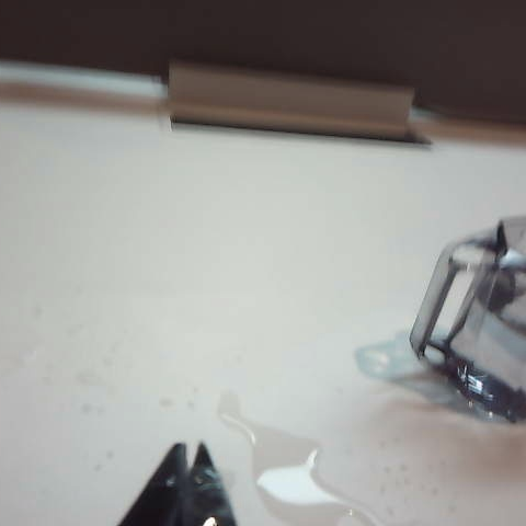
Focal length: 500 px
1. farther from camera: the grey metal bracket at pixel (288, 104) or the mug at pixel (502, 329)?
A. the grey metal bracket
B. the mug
A
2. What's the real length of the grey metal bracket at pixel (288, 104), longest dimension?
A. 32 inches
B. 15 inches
B
